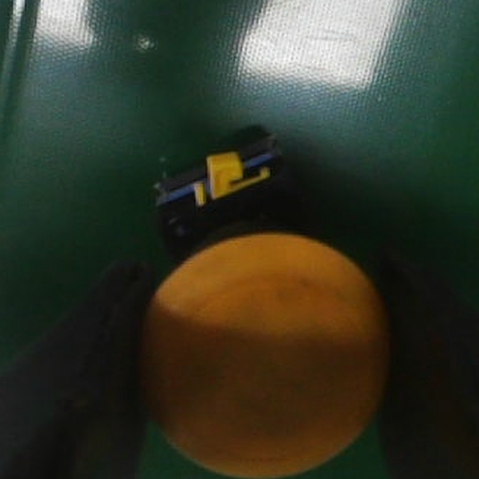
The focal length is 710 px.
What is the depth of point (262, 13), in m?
0.17
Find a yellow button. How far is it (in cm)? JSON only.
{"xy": [267, 339], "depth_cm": 10.7}
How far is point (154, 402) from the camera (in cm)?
10.8
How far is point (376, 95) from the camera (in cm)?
17.3
